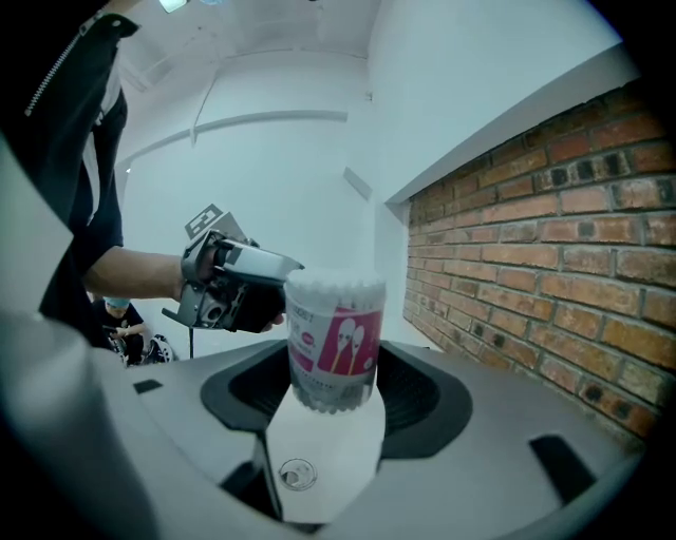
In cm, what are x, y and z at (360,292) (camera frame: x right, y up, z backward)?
(0.9, -1.1, -6.0)

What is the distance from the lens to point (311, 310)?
0.203ft

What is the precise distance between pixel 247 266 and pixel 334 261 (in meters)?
0.840

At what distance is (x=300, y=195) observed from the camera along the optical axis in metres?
0.937

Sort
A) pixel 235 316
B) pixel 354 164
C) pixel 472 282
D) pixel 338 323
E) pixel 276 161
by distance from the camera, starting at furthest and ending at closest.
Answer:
pixel 276 161
pixel 354 164
pixel 472 282
pixel 235 316
pixel 338 323

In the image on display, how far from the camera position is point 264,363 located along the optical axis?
0.202 ft

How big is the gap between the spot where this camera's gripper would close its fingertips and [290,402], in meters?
0.357

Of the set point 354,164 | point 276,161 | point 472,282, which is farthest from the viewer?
point 276,161

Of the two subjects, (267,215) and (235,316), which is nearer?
(235,316)

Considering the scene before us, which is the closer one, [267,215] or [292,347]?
[292,347]

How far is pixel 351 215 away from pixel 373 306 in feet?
3.156

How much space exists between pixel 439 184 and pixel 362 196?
489mm

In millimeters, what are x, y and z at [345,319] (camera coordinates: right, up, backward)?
(4, -21, -61)

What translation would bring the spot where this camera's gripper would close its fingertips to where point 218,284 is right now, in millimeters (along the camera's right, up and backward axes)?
(-133, 30, -56)

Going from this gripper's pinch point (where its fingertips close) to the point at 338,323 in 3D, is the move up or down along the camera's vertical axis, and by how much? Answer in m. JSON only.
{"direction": "up", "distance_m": 0.030}

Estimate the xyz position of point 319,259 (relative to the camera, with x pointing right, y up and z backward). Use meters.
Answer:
(-0.103, 0.028, -0.966)

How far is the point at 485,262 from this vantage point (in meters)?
0.377

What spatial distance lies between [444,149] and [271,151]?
1020 millimetres

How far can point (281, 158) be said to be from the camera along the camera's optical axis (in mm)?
908

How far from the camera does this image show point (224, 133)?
0.847m

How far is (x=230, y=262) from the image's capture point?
0.452 feet

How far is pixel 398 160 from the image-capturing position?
0.633 m

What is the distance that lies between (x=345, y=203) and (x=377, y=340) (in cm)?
98.6

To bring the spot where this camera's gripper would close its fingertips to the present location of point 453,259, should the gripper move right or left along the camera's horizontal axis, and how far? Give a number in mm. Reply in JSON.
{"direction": "right", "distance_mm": 445}

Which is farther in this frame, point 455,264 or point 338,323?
point 455,264

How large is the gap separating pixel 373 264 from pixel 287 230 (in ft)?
1.805

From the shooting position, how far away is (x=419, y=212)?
739 mm
